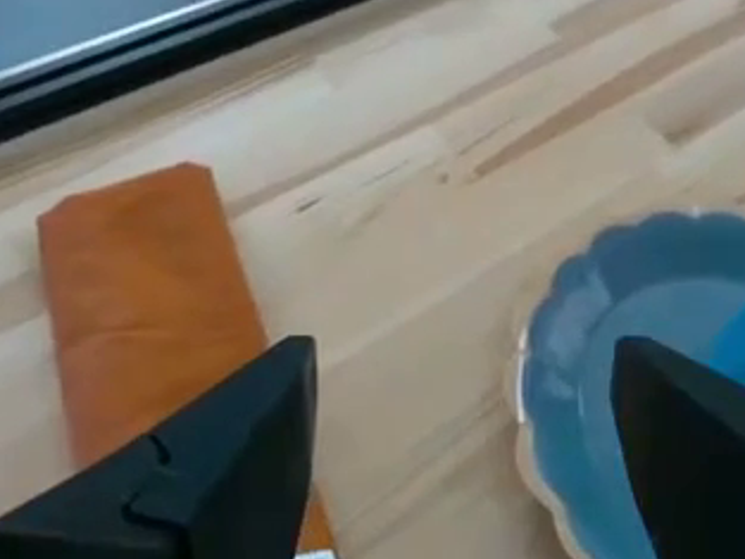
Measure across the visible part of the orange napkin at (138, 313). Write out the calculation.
Real span ≈ 7.6 cm
Endpoints: (56, 338), (243, 282)
Span in the image = √((243 − 56)² + (338 − 282)²) = 195 px
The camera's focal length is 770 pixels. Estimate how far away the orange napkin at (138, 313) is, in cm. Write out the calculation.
Depth = focal length × real span ÷ span in the image = 770 × 7.6 ÷ 195 = 30.0 cm
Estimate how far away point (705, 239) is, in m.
0.384
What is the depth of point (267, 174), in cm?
38.1
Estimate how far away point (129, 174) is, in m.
0.369
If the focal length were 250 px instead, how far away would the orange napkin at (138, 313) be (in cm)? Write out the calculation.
Depth = focal length × real span ÷ span in the image = 250 × 7.6 ÷ 195 = 9.7 cm
